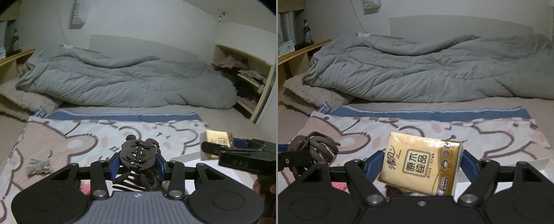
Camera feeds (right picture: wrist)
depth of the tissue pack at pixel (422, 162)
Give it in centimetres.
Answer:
11.6cm
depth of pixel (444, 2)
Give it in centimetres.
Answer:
97.4cm
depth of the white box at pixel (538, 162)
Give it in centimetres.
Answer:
32.2cm
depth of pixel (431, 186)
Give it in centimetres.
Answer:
10.7cm
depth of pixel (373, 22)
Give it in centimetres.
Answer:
111.0cm
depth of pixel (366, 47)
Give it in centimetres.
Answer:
93.6cm
